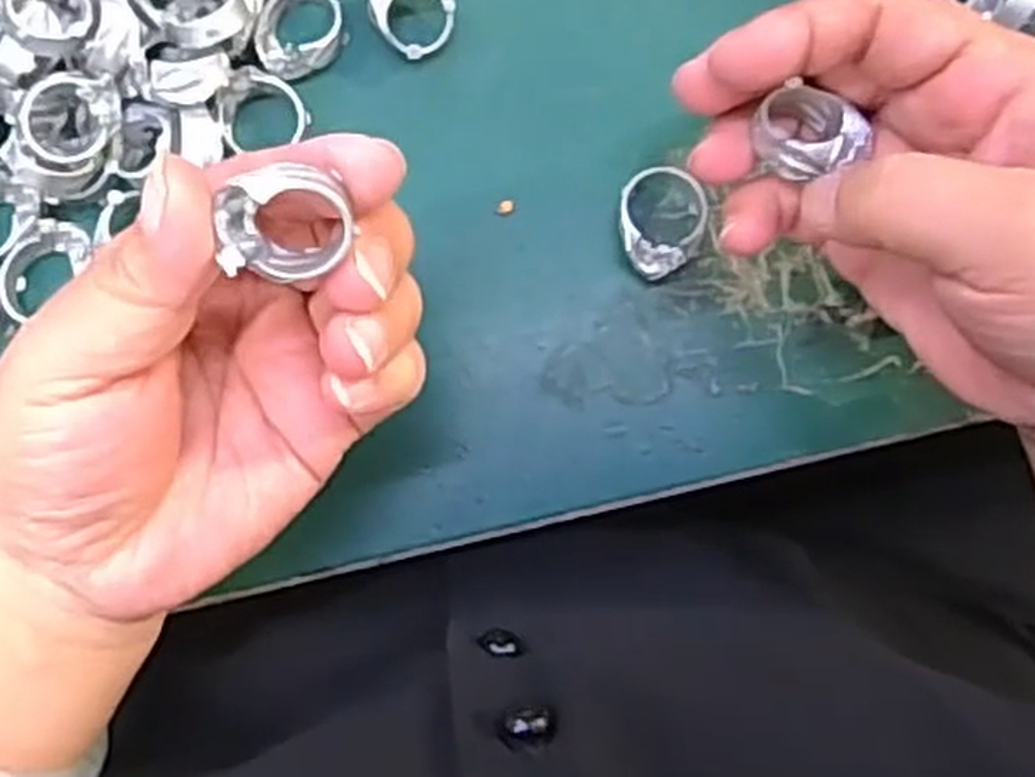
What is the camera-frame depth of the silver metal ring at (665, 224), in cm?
31.4
